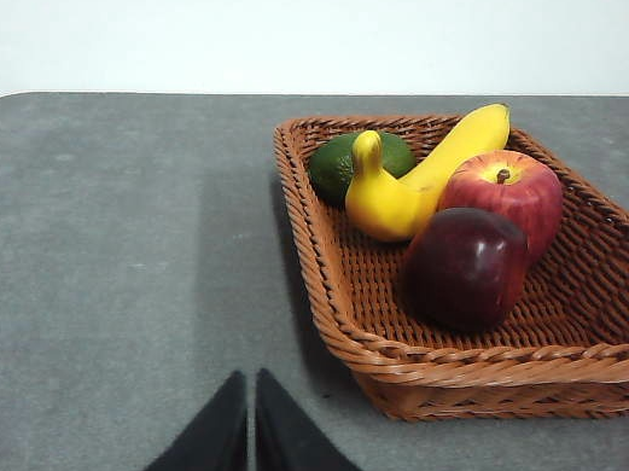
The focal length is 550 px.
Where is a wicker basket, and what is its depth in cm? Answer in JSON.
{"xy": [341, 309], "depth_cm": 23.3}
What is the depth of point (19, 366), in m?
0.290
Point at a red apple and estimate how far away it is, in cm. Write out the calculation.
Pixel: (504, 192)
Edges: (460, 167), (558, 229)
Size in the image = √((558 − 460)² + (229 − 167)²) = 116 px
Physical size ≈ 6.6 cm
Distance from the camera = focal length × physical size / size in the image = 550 × 6.6 / 116 = 31.3 cm
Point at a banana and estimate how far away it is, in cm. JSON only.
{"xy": [418, 182], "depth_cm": 35.9}
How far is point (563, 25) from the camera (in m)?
0.681
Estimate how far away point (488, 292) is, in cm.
27.8
